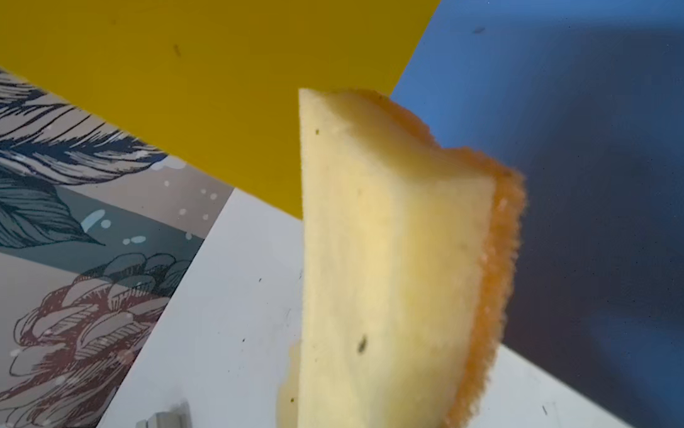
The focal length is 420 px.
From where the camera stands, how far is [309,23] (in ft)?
0.568

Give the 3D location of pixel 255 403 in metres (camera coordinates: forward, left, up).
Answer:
(0.405, 0.072, -0.156)

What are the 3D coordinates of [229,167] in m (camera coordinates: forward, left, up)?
(0.173, 0.042, 0.017)

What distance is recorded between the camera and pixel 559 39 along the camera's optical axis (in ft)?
0.503

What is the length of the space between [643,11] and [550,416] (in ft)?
0.682

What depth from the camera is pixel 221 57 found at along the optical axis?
0.518ft

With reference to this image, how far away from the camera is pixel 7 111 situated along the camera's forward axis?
0.477 meters

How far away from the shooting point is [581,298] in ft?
0.393

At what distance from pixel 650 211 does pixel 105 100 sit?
16.9cm

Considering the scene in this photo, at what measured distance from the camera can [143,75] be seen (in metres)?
0.146

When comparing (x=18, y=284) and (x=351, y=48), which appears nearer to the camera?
(x=351, y=48)

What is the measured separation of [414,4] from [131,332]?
1.900 ft

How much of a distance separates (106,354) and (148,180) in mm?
223

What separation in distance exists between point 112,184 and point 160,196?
2.13 inches

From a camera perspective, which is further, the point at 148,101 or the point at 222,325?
the point at 222,325

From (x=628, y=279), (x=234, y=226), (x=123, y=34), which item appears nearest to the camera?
(x=628, y=279)

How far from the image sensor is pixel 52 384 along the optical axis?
595 mm

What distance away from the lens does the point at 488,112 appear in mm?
165

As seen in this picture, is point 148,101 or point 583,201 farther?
point 148,101

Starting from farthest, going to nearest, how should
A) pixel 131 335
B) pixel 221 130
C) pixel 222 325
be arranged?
pixel 131 335, pixel 222 325, pixel 221 130

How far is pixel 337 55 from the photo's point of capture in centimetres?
18.5

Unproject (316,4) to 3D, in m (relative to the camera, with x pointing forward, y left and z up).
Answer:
(0.172, 0.010, 0.081)
